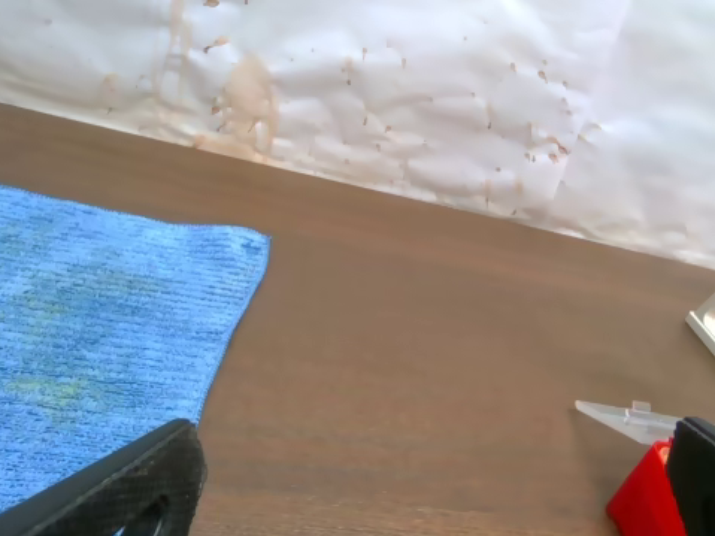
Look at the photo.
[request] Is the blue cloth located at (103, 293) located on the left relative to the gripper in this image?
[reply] Yes
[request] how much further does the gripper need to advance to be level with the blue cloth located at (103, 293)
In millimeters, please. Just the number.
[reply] 199
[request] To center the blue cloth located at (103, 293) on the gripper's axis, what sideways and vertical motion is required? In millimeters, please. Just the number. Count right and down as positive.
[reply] -232, 85
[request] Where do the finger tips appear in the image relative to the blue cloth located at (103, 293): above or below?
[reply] Below
